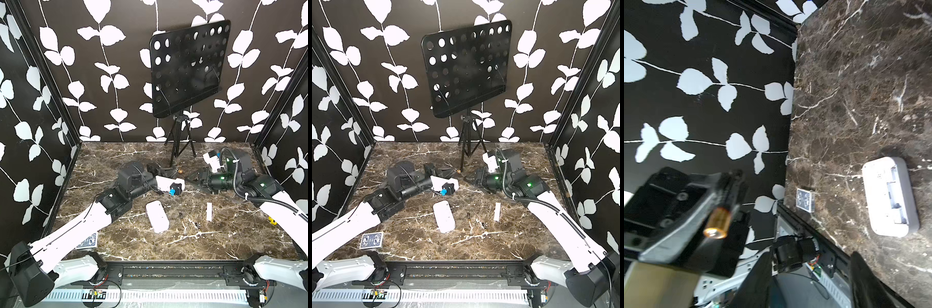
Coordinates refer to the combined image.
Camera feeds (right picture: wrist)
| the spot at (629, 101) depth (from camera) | 23 in |
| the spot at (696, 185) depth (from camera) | 6 in |
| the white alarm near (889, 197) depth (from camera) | 11 in |
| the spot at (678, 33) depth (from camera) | 24 in |
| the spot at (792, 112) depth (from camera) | 29 in |
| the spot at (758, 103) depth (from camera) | 29 in |
